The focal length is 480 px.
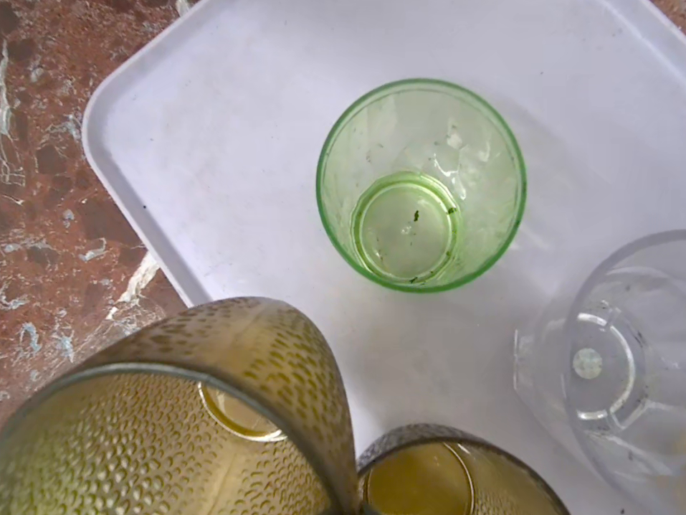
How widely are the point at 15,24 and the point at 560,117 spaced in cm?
31.4

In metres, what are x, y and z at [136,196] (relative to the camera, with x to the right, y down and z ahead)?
(-0.111, -0.031, 0.260)

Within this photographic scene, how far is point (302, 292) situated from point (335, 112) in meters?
0.092

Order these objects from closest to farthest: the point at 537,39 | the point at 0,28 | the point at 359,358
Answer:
the point at 359,358, the point at 537,39, the point at 0,28

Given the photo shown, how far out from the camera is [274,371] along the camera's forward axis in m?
0.098

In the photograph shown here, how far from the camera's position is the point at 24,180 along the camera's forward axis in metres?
0.269

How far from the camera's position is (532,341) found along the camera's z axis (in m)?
0.236

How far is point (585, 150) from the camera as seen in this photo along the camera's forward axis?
249 mm

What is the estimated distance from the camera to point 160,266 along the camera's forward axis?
240 mm

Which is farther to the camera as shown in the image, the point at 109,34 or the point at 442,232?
the point at 109,34

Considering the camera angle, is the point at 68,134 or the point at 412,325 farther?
the point at 68,134

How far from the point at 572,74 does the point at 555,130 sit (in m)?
0.031

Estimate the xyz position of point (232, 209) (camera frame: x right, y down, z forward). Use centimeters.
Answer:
(-5.8, -2.4, 25.5)

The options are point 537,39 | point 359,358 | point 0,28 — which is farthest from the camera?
point 0,28

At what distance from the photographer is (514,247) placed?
24.4 centimetres

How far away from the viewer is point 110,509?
0.402 feet

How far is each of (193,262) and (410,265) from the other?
0.367 ft

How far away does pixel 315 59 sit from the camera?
0.265m

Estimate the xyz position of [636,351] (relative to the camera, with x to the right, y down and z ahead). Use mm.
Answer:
(141, 42, 232)

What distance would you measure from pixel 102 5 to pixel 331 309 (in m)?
0.214

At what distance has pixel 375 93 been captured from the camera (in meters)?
0.177

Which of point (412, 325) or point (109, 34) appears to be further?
point (109, 34)

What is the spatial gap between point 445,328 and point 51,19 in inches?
10.96
